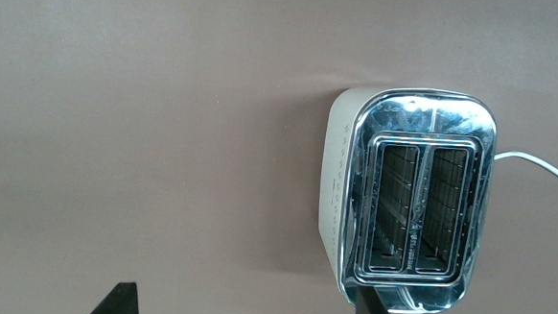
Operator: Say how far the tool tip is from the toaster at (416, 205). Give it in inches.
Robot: Roughly 11.1 in.
